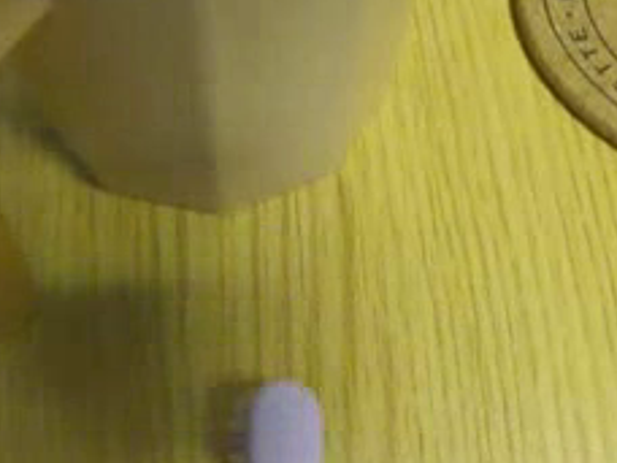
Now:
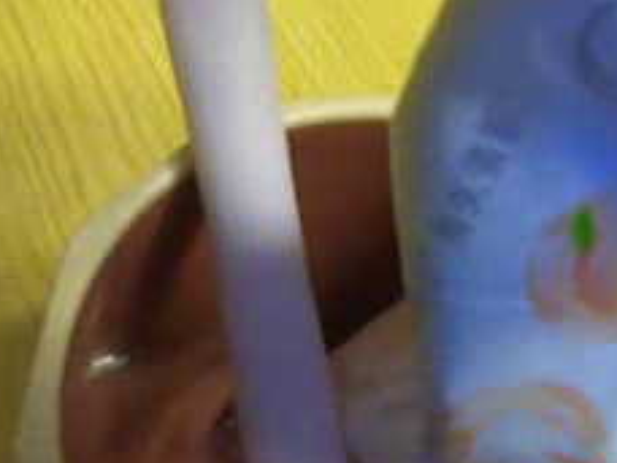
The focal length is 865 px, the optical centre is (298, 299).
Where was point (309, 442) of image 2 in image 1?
moved
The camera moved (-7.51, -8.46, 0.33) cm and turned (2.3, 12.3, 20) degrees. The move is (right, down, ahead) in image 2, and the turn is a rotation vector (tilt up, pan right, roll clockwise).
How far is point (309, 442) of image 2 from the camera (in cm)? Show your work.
In image 1: it moved, so can't triangulate
Depth by eye ≈ 8.3 cm
